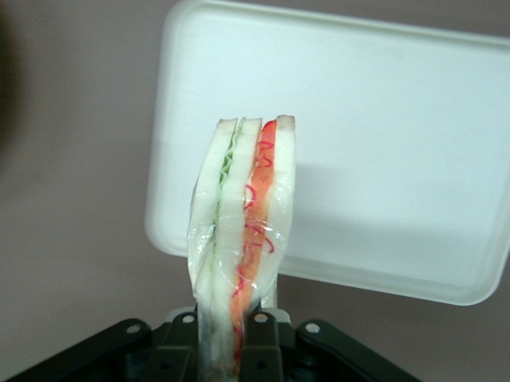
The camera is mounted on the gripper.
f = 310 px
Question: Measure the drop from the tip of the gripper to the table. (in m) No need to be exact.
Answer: 0.18 m.

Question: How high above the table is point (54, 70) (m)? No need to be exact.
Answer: 0.00 m.

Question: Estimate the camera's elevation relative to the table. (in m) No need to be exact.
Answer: 0.33 m.

